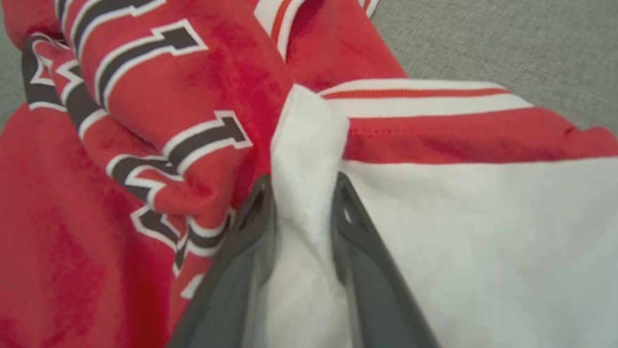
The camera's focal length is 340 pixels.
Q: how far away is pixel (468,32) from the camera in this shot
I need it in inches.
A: About 5.5 inches from the camera.
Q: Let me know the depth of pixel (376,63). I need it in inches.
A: Estimated at 5.0 inches.
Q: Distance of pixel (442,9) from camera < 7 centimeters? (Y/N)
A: N
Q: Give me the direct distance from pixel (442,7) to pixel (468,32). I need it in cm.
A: Straight line: 1.9 centimeters.
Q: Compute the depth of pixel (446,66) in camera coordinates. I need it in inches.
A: 5.2 inches from the camera.
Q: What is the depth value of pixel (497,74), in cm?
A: Depth: 12.7 centimeters.
